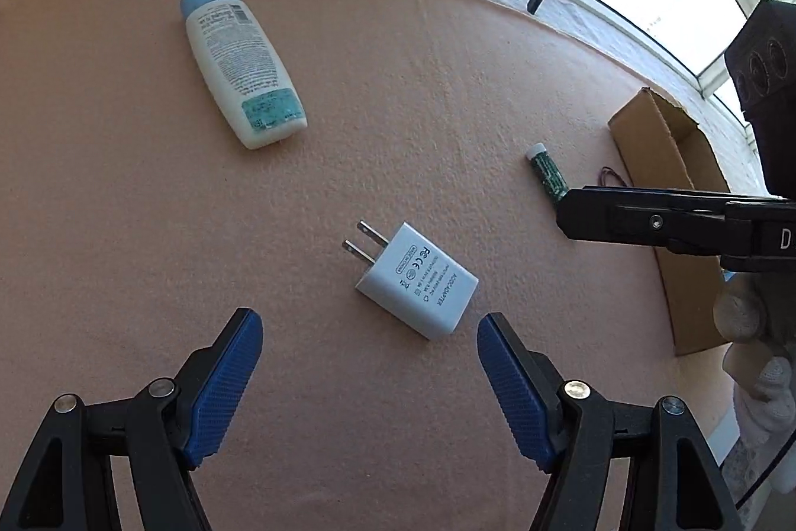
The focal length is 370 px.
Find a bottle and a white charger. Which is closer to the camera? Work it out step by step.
Bottle: at (241, 76), depth ≈ 17.7 cm
White charger: at (416, 287), depth ≈ 15.6 cm
Comparison: 15.6 < 17.7
Answer: white charger
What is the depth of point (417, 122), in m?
0.232
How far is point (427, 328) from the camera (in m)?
0.158
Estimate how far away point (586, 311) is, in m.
0.208
